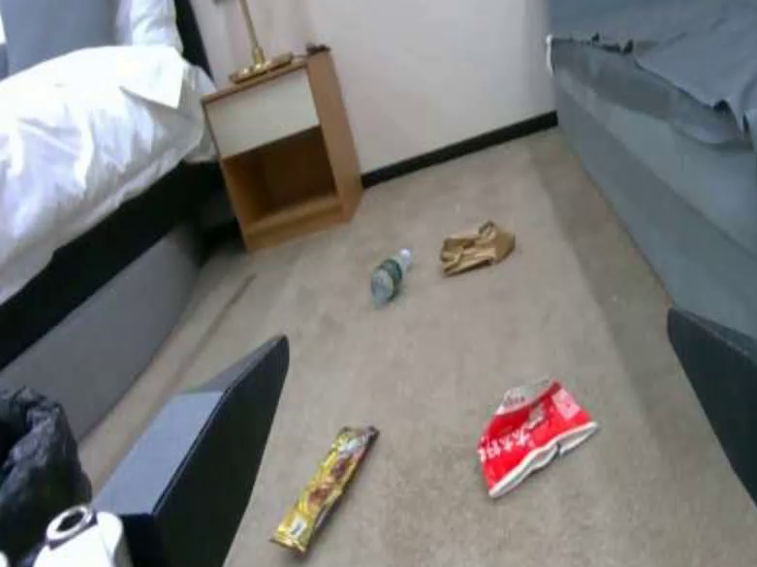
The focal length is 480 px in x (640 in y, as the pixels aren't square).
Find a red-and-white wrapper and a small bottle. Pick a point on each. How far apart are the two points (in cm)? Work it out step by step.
Red-and-white wrapper: pixel (531, 432), depth ~ 64.9 cm
Small bottle: pixel (390, 276), depth ~ 111.3 cm
Gap in the image plane ~ 29.0 cm
Depth gap = 111.3 - 64.9 = 46.4 cm
Straight-line distance = sqrt(gap in the image plane**2 + depth gap**2) = sqrt(29.0**2 + 46.4**2) = 54.7 cm
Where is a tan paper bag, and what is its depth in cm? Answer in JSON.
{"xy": [477, 248], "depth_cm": 113.0}
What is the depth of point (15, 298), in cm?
95.2
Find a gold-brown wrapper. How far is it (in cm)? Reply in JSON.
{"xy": [326, 489], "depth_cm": 69.0}
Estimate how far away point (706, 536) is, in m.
0.495
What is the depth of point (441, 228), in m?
1.407
